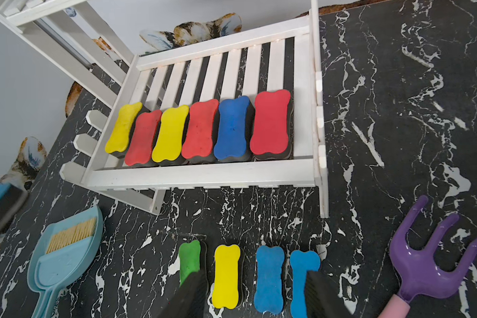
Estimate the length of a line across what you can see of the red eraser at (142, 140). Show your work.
Physical span ≈ 6.7 cm
Edges: (139, 165), (146, 112)
Span in the image = sqrt((146 - 139)^2 + (165 - 112)^2) = 53 px
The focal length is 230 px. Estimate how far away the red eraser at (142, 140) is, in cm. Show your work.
Distance from the camera = focal length * physical span / span in the image = 230 * 6.7 / 53 = 29.1 cm
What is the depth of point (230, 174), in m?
0.228
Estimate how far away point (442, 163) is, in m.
0.299
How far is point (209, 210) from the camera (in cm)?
37.5
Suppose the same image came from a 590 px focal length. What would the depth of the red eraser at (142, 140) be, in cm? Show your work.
Distance from the camera = focal length * physical span / span in the image = 590 * 6.7 / 53 = 74.6 cm
